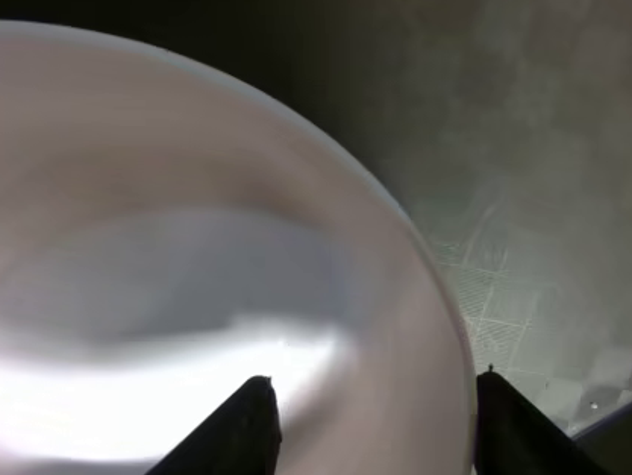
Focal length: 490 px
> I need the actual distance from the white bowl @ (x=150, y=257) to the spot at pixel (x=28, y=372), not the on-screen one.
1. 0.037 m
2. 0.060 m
1.
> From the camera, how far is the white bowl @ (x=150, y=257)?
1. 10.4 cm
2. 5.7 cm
1.
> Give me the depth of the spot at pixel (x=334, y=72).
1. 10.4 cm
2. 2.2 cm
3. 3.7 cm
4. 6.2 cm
1.
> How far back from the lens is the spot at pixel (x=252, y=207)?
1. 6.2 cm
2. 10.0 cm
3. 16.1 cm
2.
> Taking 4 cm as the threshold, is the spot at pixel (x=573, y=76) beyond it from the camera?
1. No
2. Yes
2.
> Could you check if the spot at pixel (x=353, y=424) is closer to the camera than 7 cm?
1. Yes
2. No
2.
